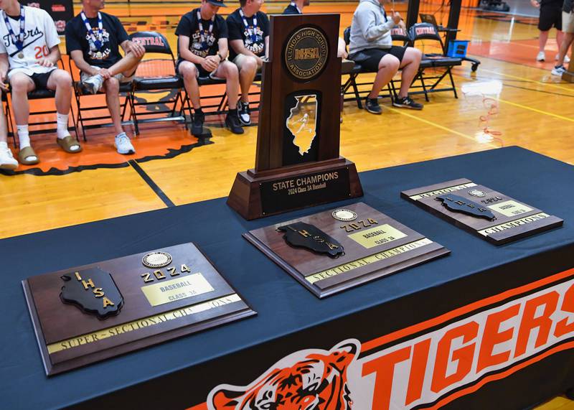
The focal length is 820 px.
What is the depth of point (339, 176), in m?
2.37
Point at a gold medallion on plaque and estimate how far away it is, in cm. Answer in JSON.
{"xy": [306, 53], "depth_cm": 221.7}
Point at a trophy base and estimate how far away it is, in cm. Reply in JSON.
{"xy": [293, 187], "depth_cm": 229.5}
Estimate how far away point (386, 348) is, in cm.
198.7
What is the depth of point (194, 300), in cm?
185.7
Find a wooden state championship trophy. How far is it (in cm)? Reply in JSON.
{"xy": [298, 123], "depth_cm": 227.9}
